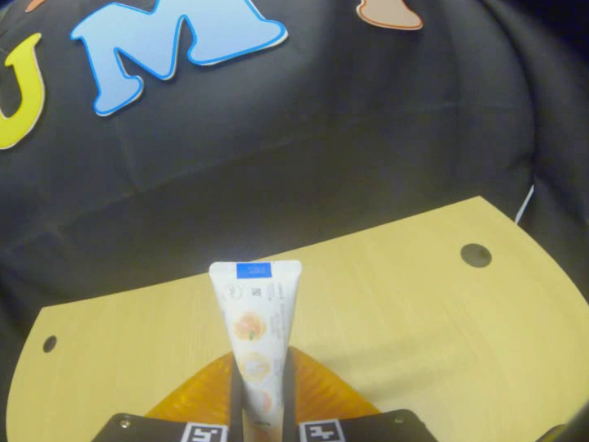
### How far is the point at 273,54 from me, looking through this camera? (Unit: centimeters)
31.5 centimeters

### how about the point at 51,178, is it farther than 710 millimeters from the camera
nope

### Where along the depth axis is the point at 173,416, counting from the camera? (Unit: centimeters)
6.4 centimeters

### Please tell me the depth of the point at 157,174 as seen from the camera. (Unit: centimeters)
38.2 centimeters

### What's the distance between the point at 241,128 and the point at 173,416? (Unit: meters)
0.391 meters

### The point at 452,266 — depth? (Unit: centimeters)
34.3 centimeters

